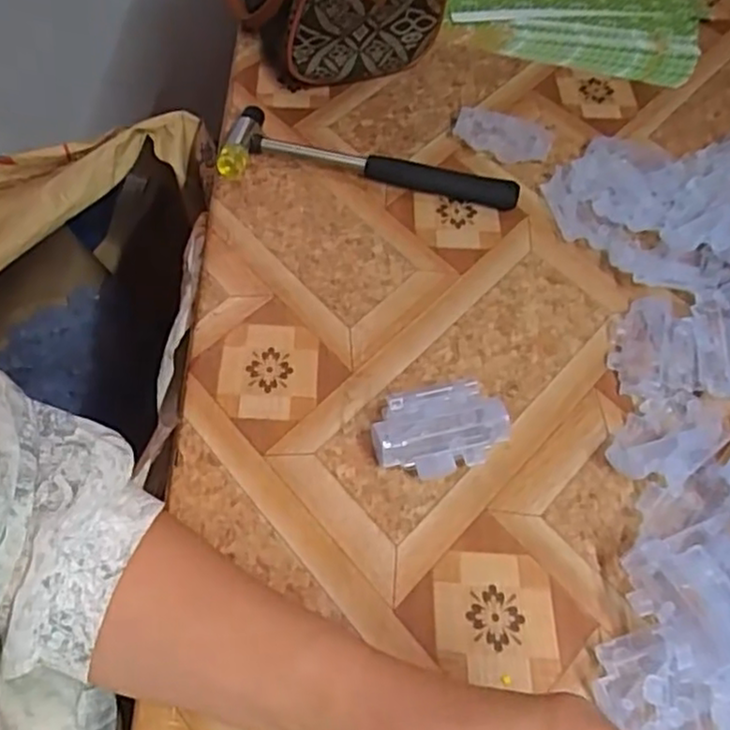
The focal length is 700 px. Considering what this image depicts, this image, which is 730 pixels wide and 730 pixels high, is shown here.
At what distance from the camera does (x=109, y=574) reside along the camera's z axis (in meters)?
0.293

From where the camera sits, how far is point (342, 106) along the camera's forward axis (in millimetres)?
552

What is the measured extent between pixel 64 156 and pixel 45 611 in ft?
1.675

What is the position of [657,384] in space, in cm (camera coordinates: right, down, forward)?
(16.6, 1.0, 42.5)

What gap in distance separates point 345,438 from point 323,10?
0.314 metres

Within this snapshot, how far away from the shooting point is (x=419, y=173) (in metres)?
0.504

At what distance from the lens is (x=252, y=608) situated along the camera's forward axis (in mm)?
288

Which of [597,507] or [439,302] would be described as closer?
[597,507]

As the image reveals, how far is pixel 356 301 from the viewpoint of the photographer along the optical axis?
0.450m

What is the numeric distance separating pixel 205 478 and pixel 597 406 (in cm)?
22.8

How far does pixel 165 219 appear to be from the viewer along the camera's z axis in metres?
1.051

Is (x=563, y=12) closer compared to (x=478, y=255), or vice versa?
(x=478, y=255)

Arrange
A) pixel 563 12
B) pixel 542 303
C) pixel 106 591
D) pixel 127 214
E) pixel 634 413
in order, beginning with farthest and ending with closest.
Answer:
1. pixel 127 214
2. pixel 563 12
3. pixel 542 303
4. pixel 634 413
5. pixel 106 591

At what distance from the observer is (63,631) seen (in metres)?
0.292

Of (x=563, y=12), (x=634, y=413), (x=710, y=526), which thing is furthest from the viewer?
(x=563, y=12)

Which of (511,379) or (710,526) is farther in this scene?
(511,379)

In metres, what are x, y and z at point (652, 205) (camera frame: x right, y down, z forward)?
(0.188, -0.106, 0.481)

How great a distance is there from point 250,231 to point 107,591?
0.864 ft

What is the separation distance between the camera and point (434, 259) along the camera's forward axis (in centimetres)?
47.6

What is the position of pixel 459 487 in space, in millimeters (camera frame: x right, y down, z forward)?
(49, 65, 391)

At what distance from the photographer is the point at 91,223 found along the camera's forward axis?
1119mm

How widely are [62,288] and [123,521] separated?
103.0 centimetres

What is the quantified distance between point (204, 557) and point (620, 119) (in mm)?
464
